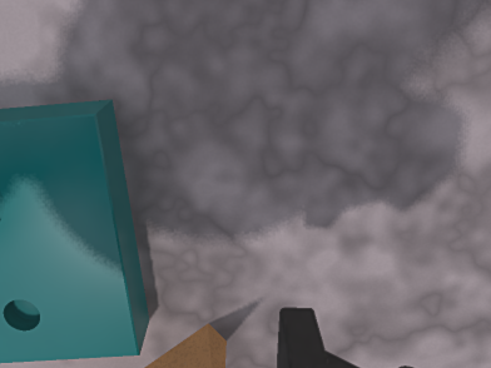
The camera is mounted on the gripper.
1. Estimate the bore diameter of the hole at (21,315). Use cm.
1.1 cm
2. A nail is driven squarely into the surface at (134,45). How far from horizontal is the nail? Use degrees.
90°
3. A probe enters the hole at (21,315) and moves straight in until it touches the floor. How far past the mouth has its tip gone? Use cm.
0.5 cm
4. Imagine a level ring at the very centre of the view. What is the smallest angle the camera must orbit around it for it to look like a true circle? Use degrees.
22°
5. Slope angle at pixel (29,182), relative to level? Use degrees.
0°
